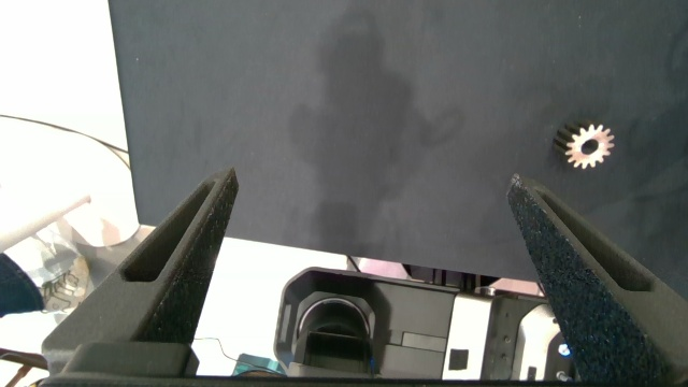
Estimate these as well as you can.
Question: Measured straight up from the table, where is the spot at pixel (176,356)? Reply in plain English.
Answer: It's 30.1 centimetres up.

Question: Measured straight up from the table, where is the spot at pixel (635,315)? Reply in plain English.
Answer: It's 28.7 centimetres up.

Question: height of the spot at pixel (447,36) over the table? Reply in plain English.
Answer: It's 0.0 centimetres up.

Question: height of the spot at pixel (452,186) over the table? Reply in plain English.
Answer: It's 0.0 centimetres up.

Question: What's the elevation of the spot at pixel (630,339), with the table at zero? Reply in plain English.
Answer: Its height is 28.9 centimetres.

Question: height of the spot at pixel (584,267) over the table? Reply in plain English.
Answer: Its height is 27.2 centimetres.

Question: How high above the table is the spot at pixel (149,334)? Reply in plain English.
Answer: It's 29.5 centimetres up.

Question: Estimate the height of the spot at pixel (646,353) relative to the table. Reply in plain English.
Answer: Its height is 29.3 centimetres.

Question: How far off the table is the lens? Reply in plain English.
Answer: It's 34.4 centimetres up.

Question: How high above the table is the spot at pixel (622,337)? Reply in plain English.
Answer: Its height is 28.8 centimetres.

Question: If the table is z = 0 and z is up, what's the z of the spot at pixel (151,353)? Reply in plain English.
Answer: Its height is 30.1 centimetres.

